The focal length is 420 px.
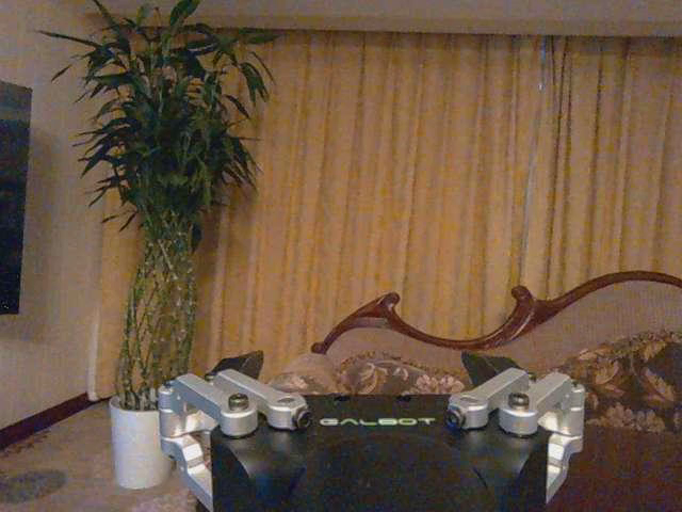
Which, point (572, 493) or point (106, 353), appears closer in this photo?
point (572, 493)

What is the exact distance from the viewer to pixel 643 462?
548 millimetres

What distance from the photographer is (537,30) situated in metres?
2.213

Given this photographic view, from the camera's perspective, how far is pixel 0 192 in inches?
65.77

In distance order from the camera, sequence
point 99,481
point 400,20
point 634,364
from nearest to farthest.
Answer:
point 634,364 < point 99,481 < point 400,20

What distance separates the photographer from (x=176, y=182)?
5.707ft

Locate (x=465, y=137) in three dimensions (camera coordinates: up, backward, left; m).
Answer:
(0.697, -2.356, -0.693)

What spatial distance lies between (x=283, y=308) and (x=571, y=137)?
1897 mm

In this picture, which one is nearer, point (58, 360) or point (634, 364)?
point (634, 364)

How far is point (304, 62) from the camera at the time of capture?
2.462 meters

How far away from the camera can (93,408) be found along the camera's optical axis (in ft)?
8.296

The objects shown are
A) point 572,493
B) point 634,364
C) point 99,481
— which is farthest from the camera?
point 99,481

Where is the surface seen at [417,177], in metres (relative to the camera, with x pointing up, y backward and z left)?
(0.474, -2.387, -0.427)

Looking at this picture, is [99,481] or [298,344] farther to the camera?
[298,344]

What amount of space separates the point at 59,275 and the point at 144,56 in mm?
1282

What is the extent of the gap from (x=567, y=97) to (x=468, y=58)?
0.593m

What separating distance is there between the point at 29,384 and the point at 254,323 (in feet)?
3.876

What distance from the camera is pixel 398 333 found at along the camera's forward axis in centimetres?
187.0

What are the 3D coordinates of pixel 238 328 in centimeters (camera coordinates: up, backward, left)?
(-40.0, -249.8, 62.0)

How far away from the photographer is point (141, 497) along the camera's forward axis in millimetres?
1712

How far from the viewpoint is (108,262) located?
2.569m

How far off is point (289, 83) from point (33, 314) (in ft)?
6.148

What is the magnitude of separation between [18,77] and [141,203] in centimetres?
90.0
